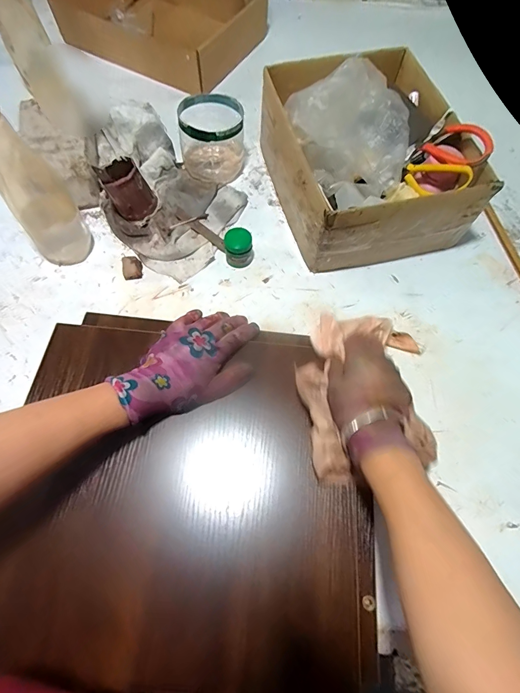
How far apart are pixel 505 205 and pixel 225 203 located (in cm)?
48.7

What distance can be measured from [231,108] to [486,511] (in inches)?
26.75

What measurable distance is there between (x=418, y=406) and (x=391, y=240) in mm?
233

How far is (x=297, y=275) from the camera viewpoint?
0.542 meters

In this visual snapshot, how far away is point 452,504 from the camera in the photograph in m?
0.407

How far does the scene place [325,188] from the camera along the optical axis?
48.6 centimetres

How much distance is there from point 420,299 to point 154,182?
1.514 ft

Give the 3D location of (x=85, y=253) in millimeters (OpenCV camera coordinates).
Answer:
(-267, -142, 544)

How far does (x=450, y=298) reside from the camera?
0.538 meters

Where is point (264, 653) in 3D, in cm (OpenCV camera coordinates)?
(0.4, 27.7, 32.1)

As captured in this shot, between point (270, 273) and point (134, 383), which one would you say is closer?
point (134, 383)

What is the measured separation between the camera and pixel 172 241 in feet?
1.767

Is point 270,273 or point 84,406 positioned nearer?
point 84,406

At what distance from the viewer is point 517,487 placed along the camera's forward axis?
0.422 metres

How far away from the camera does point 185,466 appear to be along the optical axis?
1.286 ft

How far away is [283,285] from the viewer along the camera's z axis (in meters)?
0.533

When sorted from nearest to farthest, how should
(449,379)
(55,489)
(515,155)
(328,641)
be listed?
(328,641), (55,489), (449,379), (515,155)

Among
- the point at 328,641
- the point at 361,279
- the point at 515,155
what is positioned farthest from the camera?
the point at 515,155

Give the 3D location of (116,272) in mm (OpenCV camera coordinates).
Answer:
(-217, -111, 538)

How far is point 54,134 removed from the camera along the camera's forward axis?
0.562 meters

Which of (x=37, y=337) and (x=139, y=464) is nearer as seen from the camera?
(x=139, y=464)

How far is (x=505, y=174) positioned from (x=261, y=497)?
0.717 m

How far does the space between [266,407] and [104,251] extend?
35.8 centimetres
